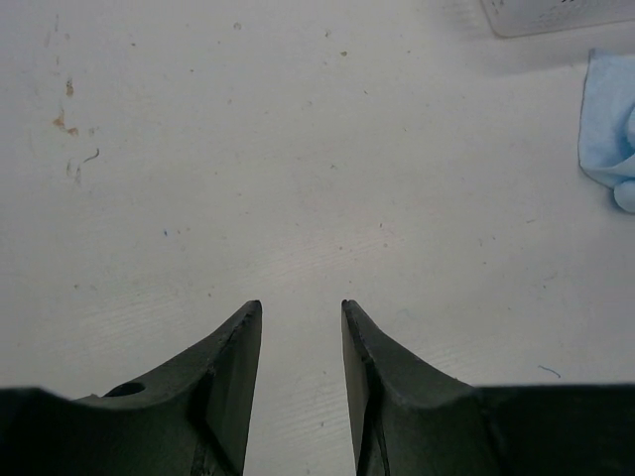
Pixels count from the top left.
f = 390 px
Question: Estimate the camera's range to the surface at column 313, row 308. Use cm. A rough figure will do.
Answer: It's 33 centimetres away.

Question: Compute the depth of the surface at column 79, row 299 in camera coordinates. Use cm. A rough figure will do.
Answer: 30 centimetres, roughly.

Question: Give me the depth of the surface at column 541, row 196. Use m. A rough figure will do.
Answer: Depth: 0.40 metres.

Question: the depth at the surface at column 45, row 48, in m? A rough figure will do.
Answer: Depth: 0.34 metres.

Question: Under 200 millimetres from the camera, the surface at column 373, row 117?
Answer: no

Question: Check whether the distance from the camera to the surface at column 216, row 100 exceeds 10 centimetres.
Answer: yes

